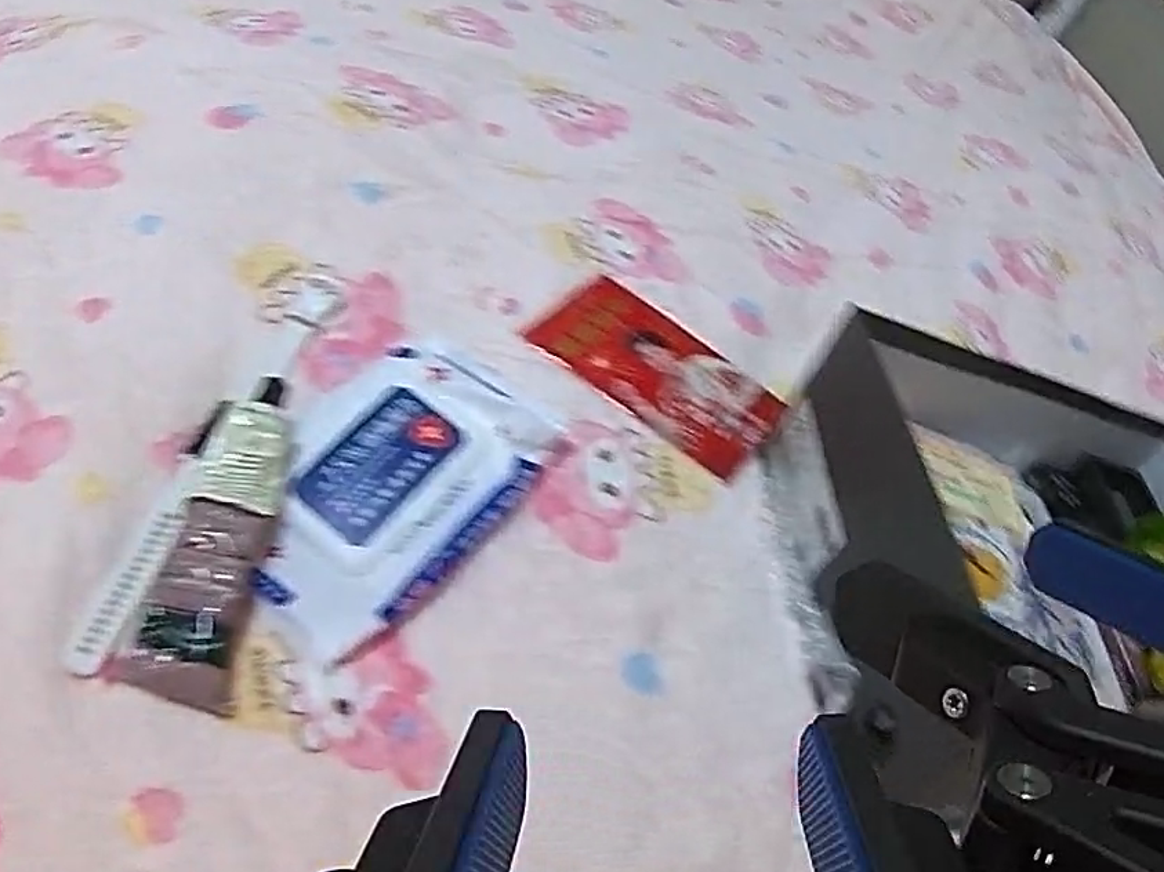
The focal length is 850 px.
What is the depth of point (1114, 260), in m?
0.761
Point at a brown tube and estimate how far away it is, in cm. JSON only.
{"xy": [205, 574], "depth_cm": 29.0}
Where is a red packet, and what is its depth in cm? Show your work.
Position in the image: (660, 381)
Endpoints: (559, 301), (762, 446)
Size in pixels = sqrt((762 - 559)^2 + (446 - 301)^2) = 249 px
Physical size: about 14.1 cm
Distance from the camera = focal length * physical size / size in pixels = 850 * 14.1 / 249 = 48.1 cm
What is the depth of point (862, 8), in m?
1.042
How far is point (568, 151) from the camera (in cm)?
57.2
